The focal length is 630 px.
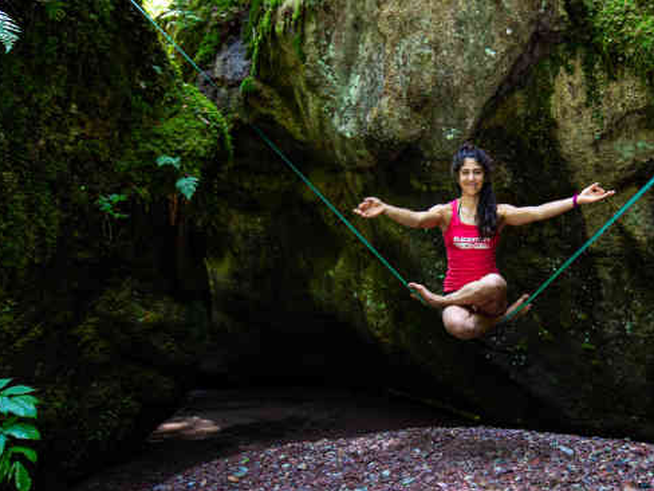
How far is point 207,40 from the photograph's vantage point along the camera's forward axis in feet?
25.3

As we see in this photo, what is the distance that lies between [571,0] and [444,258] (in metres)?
2.51

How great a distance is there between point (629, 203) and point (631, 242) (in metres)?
0.50

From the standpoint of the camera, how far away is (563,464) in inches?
157

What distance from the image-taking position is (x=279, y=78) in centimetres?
670

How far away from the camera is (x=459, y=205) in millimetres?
4826

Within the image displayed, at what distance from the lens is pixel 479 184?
187 inches

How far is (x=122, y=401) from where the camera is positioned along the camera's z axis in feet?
18.3

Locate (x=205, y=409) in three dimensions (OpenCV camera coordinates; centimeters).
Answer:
(-128, 191, 797)

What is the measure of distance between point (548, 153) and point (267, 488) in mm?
3242

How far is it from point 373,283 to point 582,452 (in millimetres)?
3049

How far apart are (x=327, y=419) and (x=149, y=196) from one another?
127 inches

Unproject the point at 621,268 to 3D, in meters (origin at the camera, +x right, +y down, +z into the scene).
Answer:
(2.32, 0.18, 4.57)

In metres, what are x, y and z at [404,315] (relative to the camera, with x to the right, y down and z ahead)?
(0.87, 0.73, 6.57)

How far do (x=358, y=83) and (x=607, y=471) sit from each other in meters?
3.82

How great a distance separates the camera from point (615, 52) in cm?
425

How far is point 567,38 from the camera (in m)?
4.54

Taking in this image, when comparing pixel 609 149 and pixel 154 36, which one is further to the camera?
pixel 154 36

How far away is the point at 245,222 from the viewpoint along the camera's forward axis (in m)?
7.97

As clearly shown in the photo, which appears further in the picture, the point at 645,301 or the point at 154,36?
the point at 154,36
